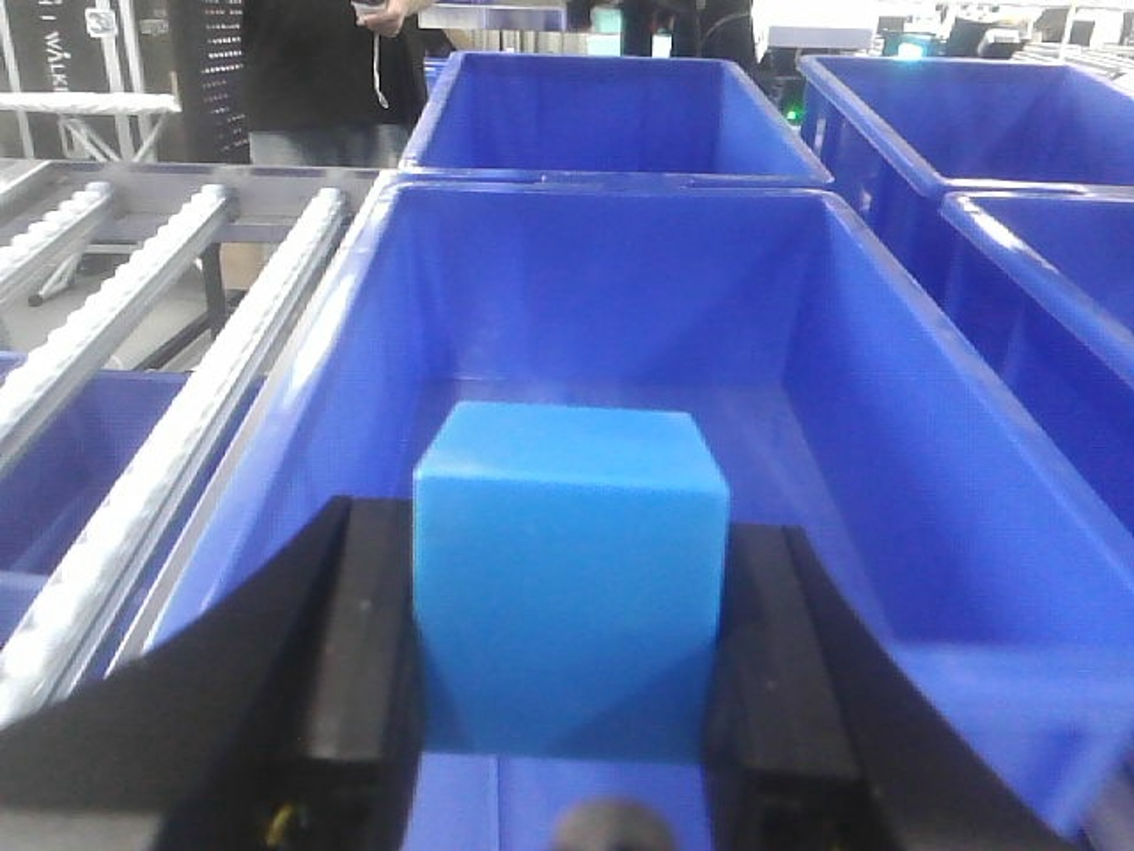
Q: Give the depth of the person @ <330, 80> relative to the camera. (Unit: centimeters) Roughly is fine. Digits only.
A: 177
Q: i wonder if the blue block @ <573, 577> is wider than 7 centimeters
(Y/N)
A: N
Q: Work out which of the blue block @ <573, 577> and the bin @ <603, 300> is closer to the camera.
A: blue block
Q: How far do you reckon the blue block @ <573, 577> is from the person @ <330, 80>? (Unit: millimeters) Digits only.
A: 1840
